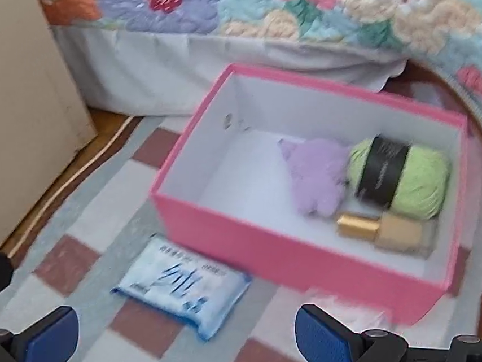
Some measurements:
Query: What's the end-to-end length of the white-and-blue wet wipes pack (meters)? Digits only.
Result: 0.118
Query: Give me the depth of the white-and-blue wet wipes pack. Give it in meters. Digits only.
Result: 0.438
